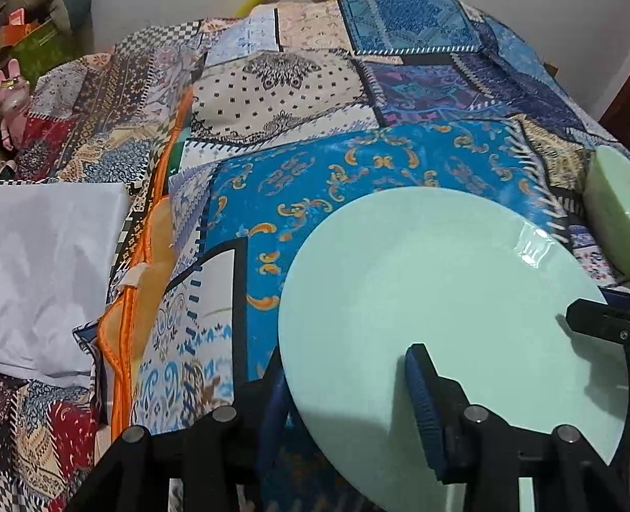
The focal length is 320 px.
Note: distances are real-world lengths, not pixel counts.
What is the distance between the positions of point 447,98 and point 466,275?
272 mm

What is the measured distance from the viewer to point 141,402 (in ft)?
0.556

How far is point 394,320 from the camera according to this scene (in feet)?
0.429

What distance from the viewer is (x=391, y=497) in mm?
77

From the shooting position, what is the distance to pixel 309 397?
101 millimetres

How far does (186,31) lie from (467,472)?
862 mm

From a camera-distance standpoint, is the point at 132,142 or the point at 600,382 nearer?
the point at 600,382

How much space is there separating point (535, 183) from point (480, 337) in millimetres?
150

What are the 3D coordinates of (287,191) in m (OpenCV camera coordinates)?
(-0.018, -0.039, 0.193)

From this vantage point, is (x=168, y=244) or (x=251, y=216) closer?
(x=251, y=216)

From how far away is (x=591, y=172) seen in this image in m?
0.181

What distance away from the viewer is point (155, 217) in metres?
0.308

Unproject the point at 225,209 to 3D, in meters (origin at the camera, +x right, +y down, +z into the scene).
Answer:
(-0.057, -0.030, 0.195)

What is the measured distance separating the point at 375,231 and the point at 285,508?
0.133 m

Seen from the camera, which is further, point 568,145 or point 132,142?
point 132,142

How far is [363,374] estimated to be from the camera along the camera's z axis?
0.113 meters

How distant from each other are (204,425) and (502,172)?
0.250 m

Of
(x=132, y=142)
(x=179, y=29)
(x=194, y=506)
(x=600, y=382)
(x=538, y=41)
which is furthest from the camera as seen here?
(x=538, y=41)

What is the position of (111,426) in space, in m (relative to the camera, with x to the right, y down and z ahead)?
(-0.174, 0.135, 0.195)

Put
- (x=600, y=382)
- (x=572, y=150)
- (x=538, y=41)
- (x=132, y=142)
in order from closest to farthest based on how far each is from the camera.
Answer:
(x=600, y=382) < (x=572, y=150) < (x=132, y=142) < (x=538, y=41)

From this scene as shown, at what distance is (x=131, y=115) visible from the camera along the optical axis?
0.525 meters

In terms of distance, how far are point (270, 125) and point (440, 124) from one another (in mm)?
221

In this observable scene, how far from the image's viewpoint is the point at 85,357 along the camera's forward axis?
0.742 ft
